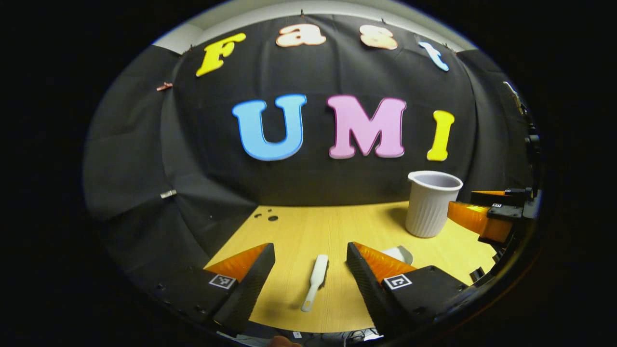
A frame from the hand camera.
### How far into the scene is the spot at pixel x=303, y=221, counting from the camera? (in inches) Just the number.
28.9

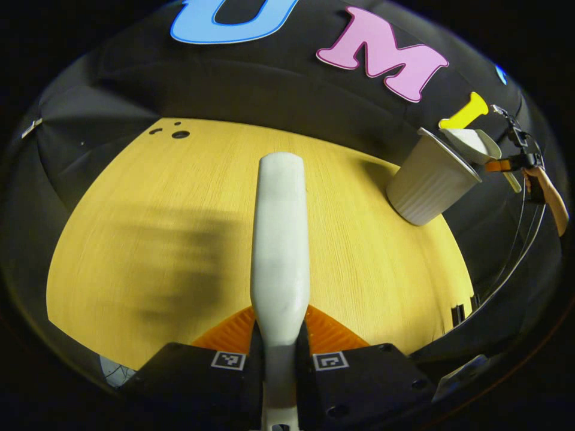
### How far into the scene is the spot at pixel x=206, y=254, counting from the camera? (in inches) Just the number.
10.0

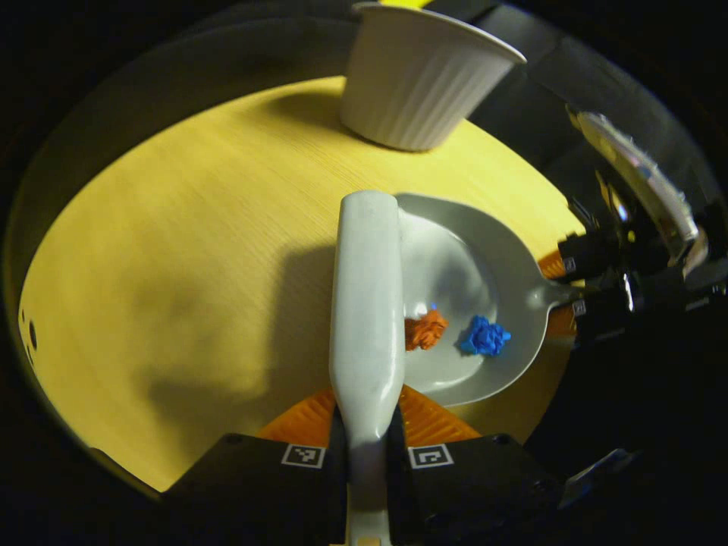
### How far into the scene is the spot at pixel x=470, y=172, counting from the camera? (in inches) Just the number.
11.6

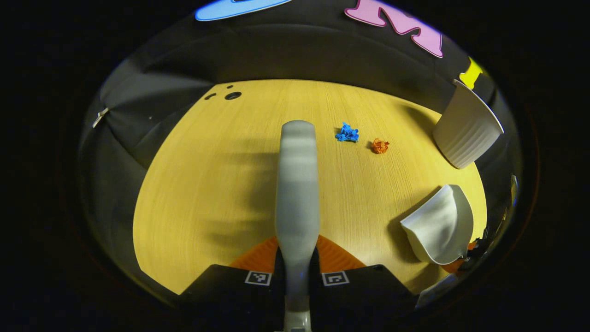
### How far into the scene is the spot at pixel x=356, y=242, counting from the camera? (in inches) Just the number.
7.2

